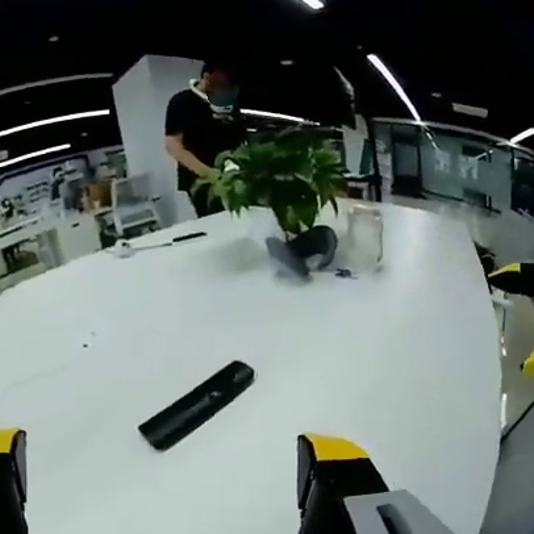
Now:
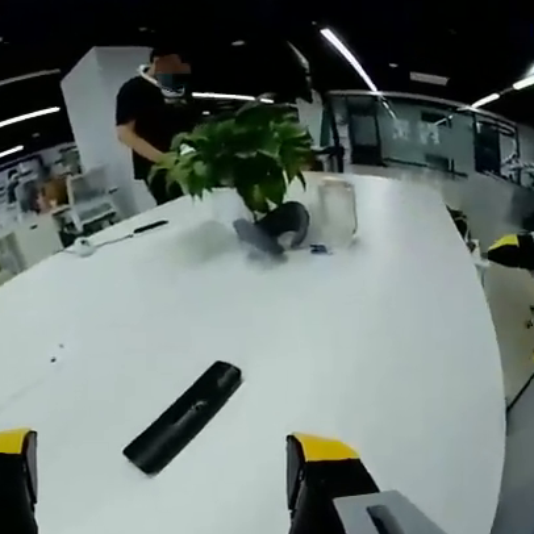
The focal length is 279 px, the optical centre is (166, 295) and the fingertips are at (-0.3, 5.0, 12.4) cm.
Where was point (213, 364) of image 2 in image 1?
[230, 363]
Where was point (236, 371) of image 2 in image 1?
[250, 371]
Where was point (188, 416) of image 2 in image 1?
[203, 403]
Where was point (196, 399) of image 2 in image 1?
[211, 390]
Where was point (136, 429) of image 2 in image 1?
[153, 411]
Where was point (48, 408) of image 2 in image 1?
[72, 386]
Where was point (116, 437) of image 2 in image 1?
[133, 416]
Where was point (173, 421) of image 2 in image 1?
[188, 406]
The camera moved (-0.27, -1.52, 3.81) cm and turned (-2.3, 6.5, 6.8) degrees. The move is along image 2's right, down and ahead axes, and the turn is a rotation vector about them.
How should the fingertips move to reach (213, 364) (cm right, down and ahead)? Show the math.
Match in image 1: (230, 363)
Lens distortion: small
Without the rotation = (230, 363) rotated by (2.3, -6.5, -6.8) degrees = (204, 344)
Shift in y = 344 - 364 = -20 px
Pixels from centre = 344 - 295 = 49 px
Depth = (focal length * move down - pixels from centre * move ahead) / shift = (279 * (-1.52) - 49 * 3.81) / (-20) = (-424.08 - 186.69) / (-20) = -610.77 / (-20) = 30.5 cm
Right of the camera ≈ 5.4 cm
Down from the camera ≈ 7.8 cm
From the fingertips = (right, down, depth) - fingertips = (5.4, 7.8, 30.5) - (-0.3, 5.0, 12.4) = (5.7, 2.8, 18.1) cm
Would the fingertips close on that exact spot? no
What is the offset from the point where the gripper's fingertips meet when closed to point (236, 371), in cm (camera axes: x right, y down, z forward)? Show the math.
Match in image 1: (250, 371)
Lens distortion: small
Without the rotation = (250, 371) rotated by (2.3, -6.5, -6.8) degrees = (223, 349)
Shift in y = 349 - 371 = -22 px
Pixels from centre = 349 - 295 = 54 px
Depth = (focal length * move down - pixels from centre * move ahead) / shift = (279 * (-1.52) - 54 * 3.81) / (-22) = (-424.08 - 205.74) / (-22) = -629.82 / (-22) = 28.6 cm
Right of the camera ≈ 7.5 cm
Down from the camera ≈ 8.2 cm
From the fingertips = (right, down, depth) - fingertips = (7.5, 8.2, 28.6) - (-0.3, 5.0, 12.4) = (7.8, 3.2, 16.2) cm
Would the fingertips close on that exact spot? no
